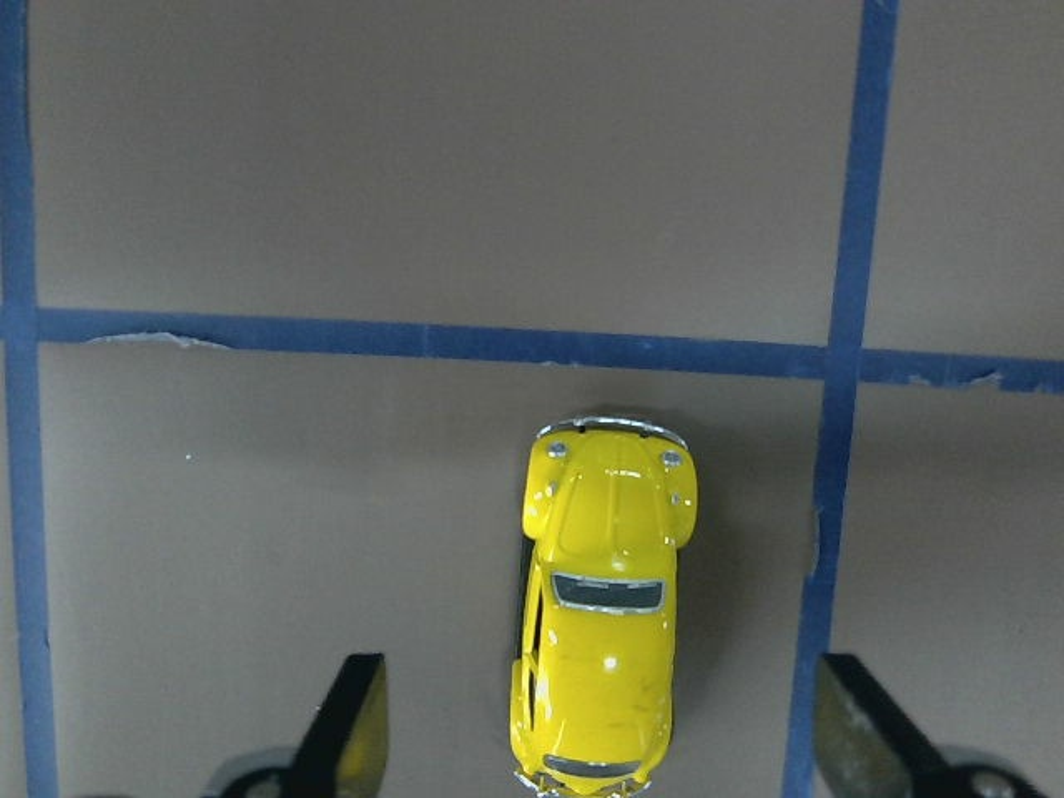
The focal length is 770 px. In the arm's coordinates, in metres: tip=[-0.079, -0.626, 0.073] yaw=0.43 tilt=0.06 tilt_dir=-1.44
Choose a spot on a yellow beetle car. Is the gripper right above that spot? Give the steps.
Yellow beetle car: at (610, 489)
Where the gripper would land: (587, 599)
Gap right in the picture ≈ 0.006 m
Gap up in the picture ≈ 0.028 m
Picture right, in the arm's axes = (cos(yaw), sin(yaw)) = (cos(0.43), sin(0.43)) = (0.909, 0.417)
Picture up, in the arm's axes = (-sin(yaw), cos(yaw)) = (-0.417, 0.909)
Move = gap right × picture right + gap up × picture up = 0.006 × (0.909, 0.417) + 0.028 × (-0.417, 0.909) = (-0.006, 0.028) m
Target = tip + move = (-0.079, -0.626) + (-0.006, 0.028) = (-0.085, -0.598) m
Length of the move = √((-0.006)² + 0.028²) = 0.029 m
Lined up (within 0.02 m)? 0.029 ≥ 0.02, so no
